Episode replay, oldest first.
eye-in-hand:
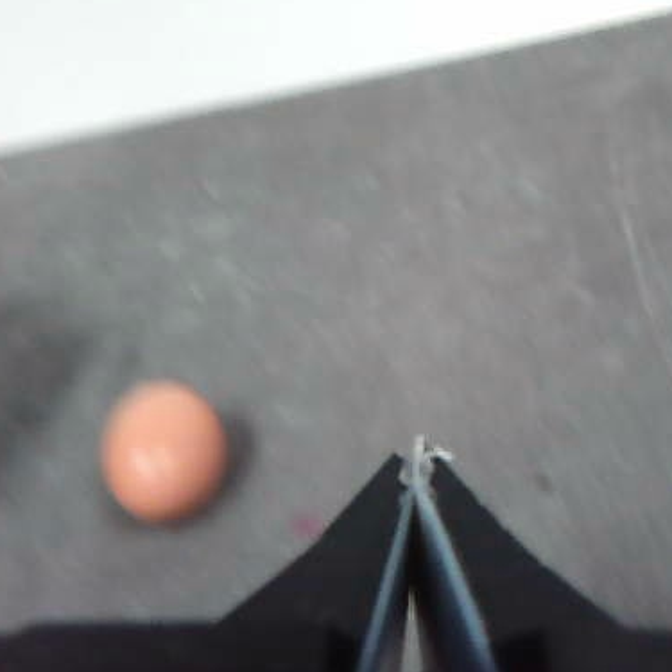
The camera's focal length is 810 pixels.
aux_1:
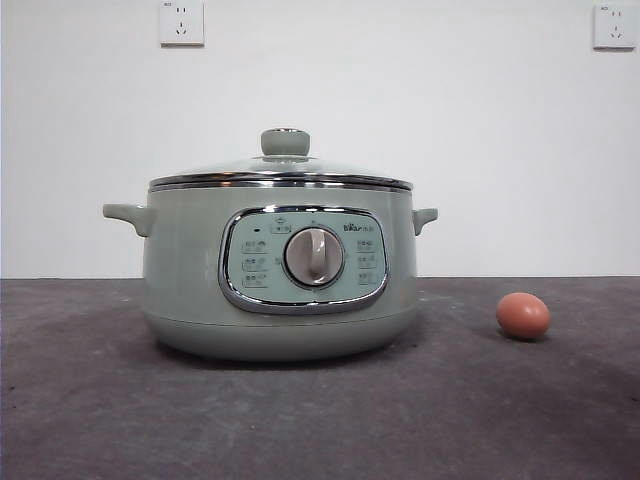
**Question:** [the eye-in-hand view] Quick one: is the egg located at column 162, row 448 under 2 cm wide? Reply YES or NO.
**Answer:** NO

